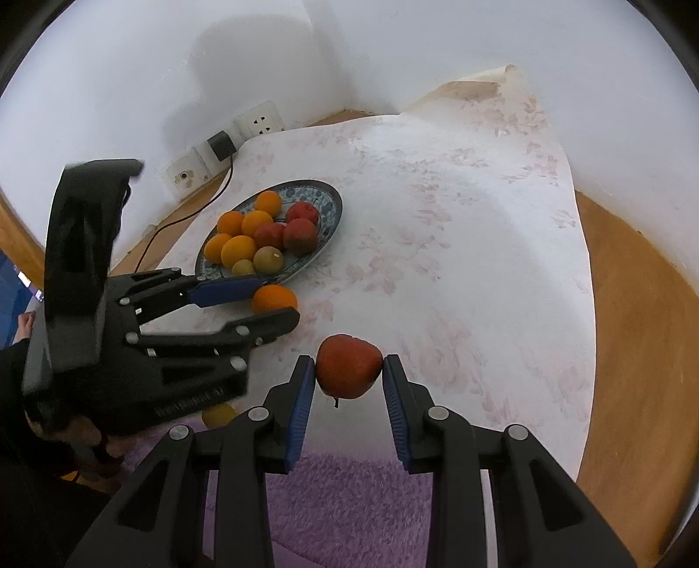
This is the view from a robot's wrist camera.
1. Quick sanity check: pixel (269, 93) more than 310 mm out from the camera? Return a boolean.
true
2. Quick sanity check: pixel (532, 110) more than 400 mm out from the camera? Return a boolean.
false
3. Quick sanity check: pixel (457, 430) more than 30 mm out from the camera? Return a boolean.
true
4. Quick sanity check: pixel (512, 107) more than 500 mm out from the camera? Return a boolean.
false
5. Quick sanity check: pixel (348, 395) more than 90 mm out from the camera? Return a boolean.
true
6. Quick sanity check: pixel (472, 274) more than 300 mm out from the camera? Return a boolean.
false
